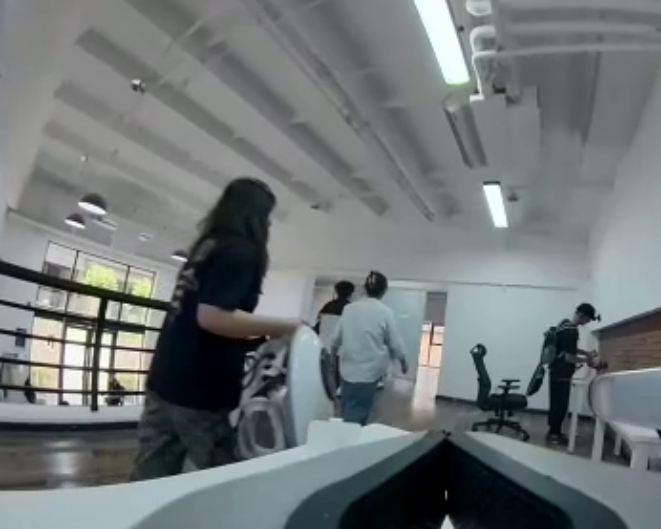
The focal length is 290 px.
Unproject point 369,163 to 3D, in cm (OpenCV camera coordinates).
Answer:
(55.1, -159.3, 446.8)

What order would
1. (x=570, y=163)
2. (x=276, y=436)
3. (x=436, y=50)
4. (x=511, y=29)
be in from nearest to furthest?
(x=276, y=436), (x=511, y=29), (x=436, y=50), (x=570, y=163)

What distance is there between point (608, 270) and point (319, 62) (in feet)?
13.08

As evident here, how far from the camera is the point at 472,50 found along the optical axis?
4.721ft

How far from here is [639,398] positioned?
64 mm

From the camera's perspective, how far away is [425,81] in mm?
2523

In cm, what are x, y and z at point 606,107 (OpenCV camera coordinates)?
(221.1, -149.2, 158.0)

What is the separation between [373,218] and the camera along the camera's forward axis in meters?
6.01

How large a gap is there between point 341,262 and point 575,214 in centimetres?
444.1

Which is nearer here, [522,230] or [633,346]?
[633,346]

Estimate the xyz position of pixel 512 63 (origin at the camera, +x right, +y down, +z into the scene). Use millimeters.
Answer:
(1322, -1715, 1793)

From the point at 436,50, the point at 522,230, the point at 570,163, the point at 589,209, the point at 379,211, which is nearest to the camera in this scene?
the point at 436,50

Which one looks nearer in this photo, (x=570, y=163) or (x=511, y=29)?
(x=511, y=29)

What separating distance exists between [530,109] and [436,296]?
3963 mm

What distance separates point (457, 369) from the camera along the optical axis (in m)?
4.24

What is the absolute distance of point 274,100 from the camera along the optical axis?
142.59 inches

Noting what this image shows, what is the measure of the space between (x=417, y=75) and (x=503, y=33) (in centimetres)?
139.2

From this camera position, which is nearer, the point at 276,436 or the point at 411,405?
the point at 276,436

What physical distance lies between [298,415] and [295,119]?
12.764ft

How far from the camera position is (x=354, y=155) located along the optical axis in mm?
4403

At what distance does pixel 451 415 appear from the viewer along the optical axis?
3341mm

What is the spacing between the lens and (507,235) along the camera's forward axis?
4385 millimetres

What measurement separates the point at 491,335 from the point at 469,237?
1.84 m
